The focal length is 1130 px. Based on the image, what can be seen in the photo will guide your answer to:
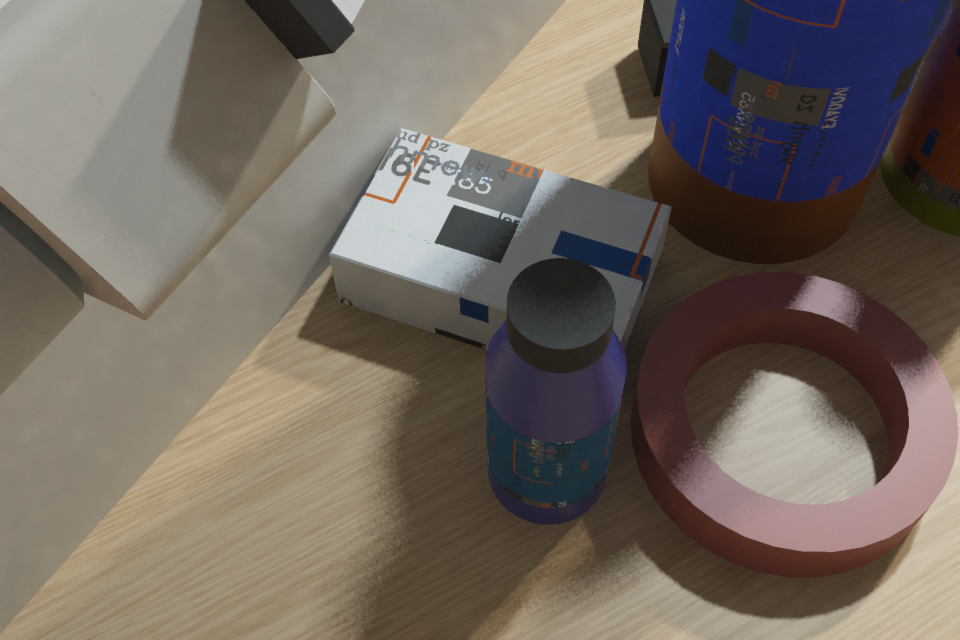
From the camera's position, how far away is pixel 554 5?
20.45 inches

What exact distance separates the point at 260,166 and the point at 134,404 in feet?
0.713

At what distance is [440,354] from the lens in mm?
427

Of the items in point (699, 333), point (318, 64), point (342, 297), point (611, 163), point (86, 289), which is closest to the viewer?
point (86, 289)

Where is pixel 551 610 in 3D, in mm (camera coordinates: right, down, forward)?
(24, 96, 373)

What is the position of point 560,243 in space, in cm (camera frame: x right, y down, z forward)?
(3.0, -2.8, 41.3)

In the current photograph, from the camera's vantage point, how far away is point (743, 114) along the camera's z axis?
1.259ft

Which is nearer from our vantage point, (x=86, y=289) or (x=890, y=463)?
(x=86, y=289)

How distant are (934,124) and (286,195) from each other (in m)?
0.242

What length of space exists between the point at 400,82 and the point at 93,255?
0.895 ft

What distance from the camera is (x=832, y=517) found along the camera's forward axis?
1.194ft

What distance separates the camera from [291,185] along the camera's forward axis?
39.5 cm

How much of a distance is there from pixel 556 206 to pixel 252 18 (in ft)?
0.835

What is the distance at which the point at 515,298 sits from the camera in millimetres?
310

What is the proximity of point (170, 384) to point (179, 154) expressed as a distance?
9.03 inches

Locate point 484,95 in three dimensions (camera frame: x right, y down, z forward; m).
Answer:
(0.002, -0.099, 0.497)

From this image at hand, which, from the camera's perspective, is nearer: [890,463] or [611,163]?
[890,463]

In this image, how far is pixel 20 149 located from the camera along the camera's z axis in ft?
0.527

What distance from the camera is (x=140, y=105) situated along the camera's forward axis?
0.554 feet

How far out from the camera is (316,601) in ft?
1.235

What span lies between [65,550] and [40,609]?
2.0 centimetres

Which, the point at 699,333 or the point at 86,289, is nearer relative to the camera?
the point at 86,289

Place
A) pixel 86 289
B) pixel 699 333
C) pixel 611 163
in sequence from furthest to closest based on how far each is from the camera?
pixel 611 163
pixel 699 333
pixel 86 289
